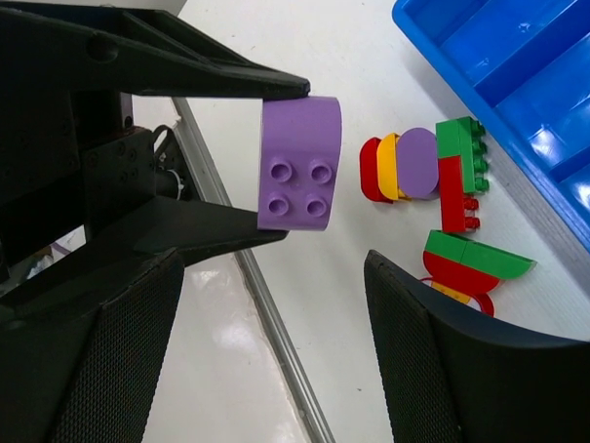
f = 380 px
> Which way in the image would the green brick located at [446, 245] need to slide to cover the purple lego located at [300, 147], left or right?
left
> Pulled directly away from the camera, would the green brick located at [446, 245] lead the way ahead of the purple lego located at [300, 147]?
yes
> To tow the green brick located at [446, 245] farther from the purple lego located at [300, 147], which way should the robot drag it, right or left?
right
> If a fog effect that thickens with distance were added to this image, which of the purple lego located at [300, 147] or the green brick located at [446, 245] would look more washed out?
the green brick
